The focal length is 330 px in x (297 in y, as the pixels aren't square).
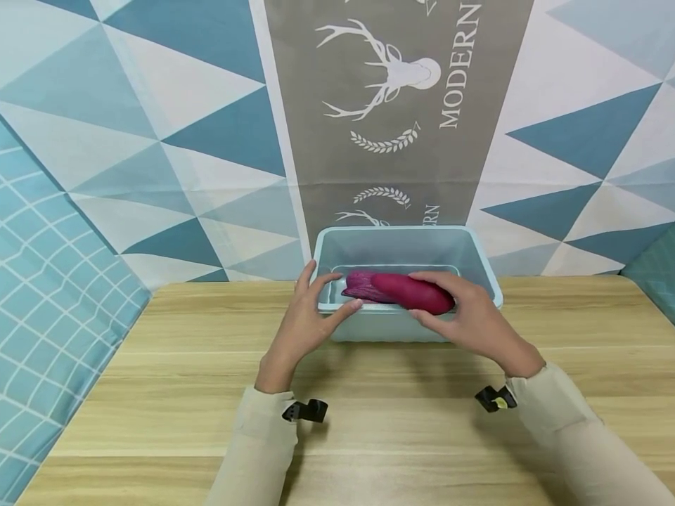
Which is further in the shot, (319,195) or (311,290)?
(319,195)

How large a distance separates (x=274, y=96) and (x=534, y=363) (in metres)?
0.481

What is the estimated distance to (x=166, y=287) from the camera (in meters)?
0.732

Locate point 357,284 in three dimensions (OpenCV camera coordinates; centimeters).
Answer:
(3.8, 6.5, 61.1)

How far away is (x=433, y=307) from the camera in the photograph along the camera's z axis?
1.357 feet

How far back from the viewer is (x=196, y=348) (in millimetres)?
599

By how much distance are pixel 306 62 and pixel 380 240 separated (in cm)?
34.6

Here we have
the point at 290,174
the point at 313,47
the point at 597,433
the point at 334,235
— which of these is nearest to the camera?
the point at 597,433

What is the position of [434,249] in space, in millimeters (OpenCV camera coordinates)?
(192, -7, 631)

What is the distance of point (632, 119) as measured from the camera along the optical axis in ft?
1.372

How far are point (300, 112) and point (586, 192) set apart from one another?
1.551 ft

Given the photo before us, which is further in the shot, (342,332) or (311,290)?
(342,332)

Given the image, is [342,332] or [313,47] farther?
[342,332]

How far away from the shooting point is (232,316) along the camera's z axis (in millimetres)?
644

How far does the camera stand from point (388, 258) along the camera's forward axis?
2.190ft

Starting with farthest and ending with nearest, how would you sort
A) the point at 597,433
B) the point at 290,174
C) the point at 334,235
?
the point at 334,235 → the point at 290,174 → the point at 597,433

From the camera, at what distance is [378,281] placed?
1.451 feet

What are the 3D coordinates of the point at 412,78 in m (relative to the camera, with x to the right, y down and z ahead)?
(0.098, -0.251, 0.417)

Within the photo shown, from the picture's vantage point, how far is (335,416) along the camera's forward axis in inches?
18.90

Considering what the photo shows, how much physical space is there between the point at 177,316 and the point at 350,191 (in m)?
0.426

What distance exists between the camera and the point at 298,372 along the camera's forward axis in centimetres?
54.6

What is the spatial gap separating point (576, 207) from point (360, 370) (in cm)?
47.7

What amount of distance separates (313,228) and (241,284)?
0.741ft
